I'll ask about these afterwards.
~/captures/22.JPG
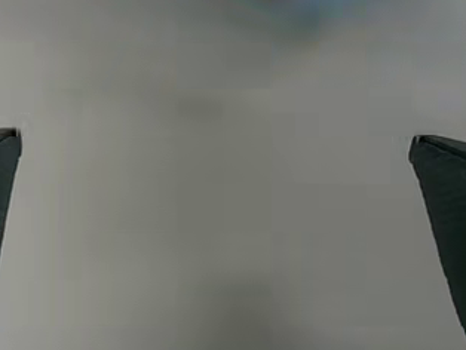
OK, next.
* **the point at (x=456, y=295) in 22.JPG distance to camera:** 0.093 m.
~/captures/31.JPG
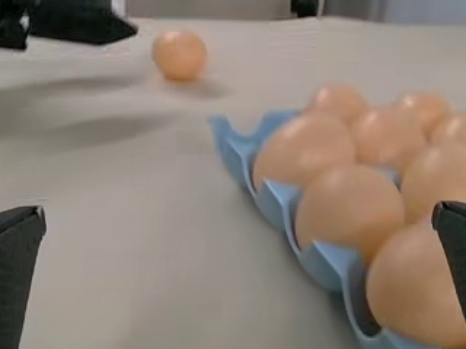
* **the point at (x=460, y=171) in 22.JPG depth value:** 0.091 m.
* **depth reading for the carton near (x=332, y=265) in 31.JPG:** 0.201 m.
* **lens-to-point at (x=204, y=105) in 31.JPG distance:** 0.413 m.
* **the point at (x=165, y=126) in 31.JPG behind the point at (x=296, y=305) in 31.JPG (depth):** 0.144 m.
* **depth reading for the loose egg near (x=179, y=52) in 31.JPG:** 0.435 m.
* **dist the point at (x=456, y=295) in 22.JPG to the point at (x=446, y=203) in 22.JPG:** 0.014 m.
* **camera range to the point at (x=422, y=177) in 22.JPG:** 0.106 m.
